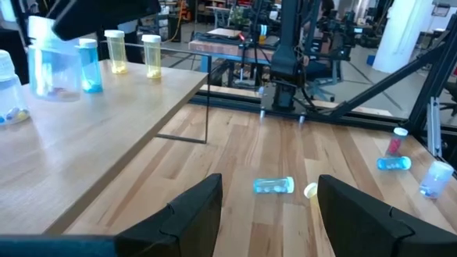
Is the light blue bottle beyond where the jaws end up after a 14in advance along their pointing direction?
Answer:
No
